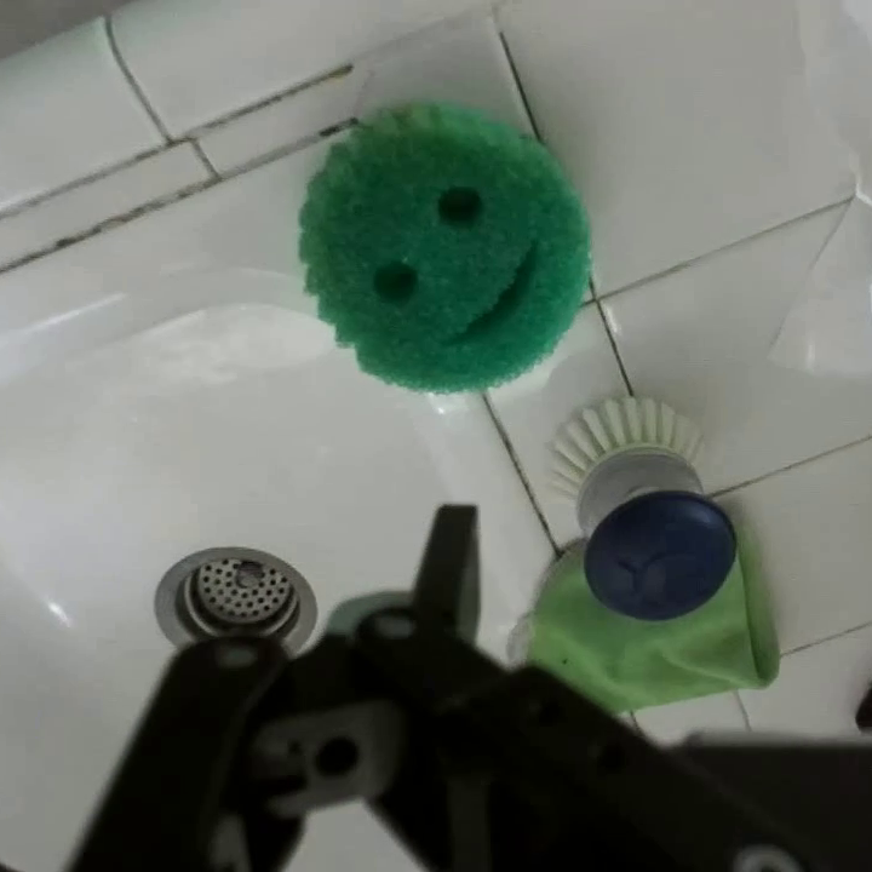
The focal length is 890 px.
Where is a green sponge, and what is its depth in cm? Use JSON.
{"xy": [451, 254], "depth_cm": 29.8}
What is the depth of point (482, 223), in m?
0.295
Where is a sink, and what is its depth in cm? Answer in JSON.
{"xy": [75, 510], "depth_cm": 59.1}
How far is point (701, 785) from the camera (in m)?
0.078
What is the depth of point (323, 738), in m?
0.112
